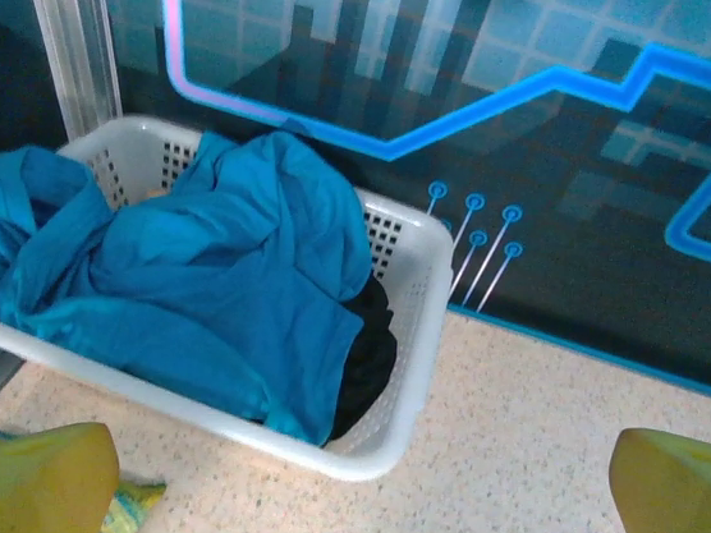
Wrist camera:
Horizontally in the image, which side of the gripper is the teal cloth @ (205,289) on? left
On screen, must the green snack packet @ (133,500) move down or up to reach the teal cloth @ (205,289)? up
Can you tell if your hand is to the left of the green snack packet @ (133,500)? no
